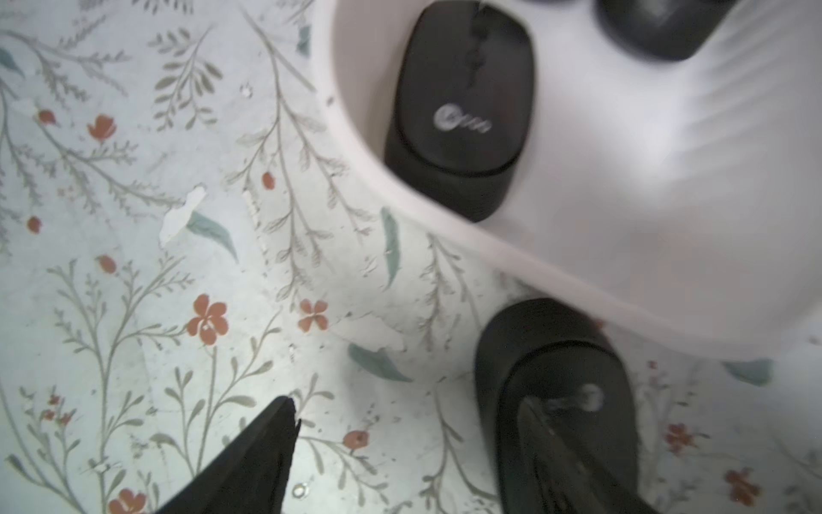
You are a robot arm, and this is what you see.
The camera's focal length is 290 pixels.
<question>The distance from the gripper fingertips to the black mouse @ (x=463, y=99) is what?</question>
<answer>4.3 inches from the fingertips.</answer>
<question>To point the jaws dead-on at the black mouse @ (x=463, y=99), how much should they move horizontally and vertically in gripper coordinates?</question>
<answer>It's 0.8 inches to the right and 3.5 inches up.</answer>
